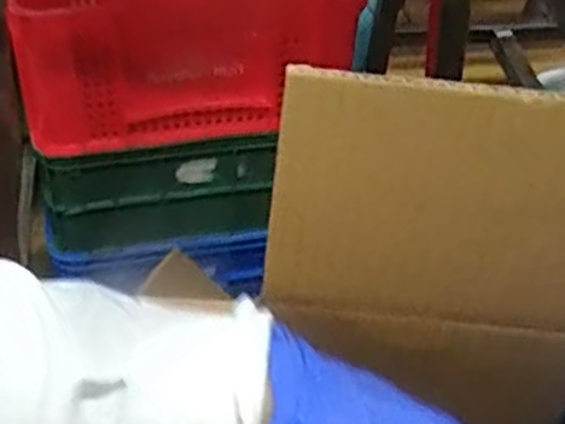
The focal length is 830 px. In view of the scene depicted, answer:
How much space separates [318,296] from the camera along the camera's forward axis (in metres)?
0.374

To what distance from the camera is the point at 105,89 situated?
1.184 m

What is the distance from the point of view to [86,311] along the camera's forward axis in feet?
0.893

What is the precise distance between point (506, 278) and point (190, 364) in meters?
0.162

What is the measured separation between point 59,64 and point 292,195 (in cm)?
86.9

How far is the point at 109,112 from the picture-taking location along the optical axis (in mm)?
1226

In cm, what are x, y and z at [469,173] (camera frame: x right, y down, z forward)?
(7.2, -1.5, 32.4)

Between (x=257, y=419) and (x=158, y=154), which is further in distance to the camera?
(x=158, y=154)

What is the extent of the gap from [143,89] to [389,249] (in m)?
0.917

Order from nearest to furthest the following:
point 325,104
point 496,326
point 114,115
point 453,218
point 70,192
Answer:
point 325,104 < point 453,218 < point 496,326 < point 114,115 < point 70,192

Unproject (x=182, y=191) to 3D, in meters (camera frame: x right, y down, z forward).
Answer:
(-0.171, -0.035, 1.405)

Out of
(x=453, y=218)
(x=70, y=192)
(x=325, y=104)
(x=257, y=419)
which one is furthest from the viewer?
(x=70, y=192)

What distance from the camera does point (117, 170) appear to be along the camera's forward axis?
1337 millimetres

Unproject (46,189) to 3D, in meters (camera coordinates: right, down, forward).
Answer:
(-0.389, -0.038, 1.341)

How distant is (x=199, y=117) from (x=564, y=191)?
1.004m

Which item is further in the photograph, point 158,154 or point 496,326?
point 158,154

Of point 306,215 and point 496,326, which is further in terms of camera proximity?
point 496,326

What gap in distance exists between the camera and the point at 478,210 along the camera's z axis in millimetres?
338

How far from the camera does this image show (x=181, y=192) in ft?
4.608

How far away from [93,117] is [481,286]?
3.112ft

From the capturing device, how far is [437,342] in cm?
39.1

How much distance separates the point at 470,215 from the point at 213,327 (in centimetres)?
12.5

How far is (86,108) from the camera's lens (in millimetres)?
1204
